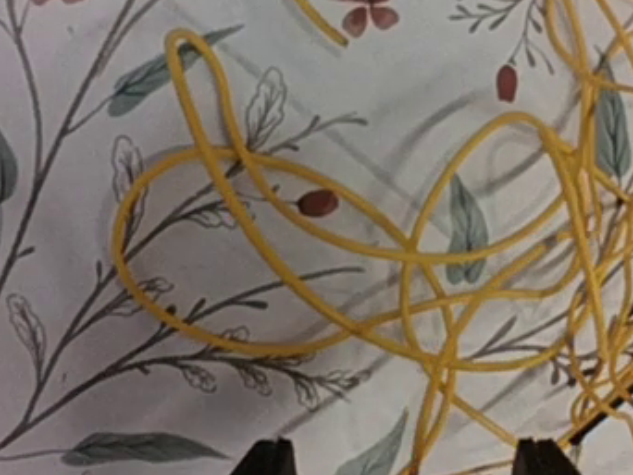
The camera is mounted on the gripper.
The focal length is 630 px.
Please identify which of the surface at (97, 115) and the surface at (620, 387) is nearest the camera. -> Looks like the surface at (97, 115).
In three-dimensional space, how far apart are the surface at (620, 387) and the surface at (230, 342)? -> About 10.2 cm, straight-line.
Would you say the surface at (343, 418) sits under 6.4 cm away from the camera? -> No.
Guess how far the surface at (36, 453) is from the lens. -> Somewhere near 12.3 cm.
How much is the distance from the surface at (36, 453) to the surface at (343, 418)? -> Somewhere around 6.7 cm.
Please report the distance between the lens and the surface at (502, 145). -> It's 13.3 cm away.
Depth reading at the surface at (230, 342)? -> It's about 12.8 cm away.
